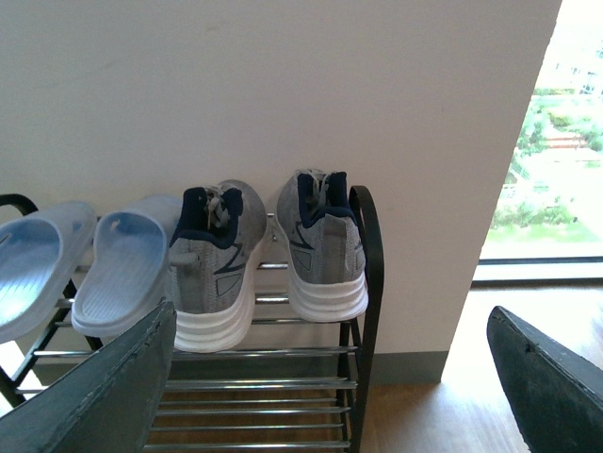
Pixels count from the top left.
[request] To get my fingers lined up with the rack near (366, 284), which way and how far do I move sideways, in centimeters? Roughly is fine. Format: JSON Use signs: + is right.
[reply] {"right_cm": 5}
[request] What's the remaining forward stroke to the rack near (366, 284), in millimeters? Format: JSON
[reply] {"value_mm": 209}
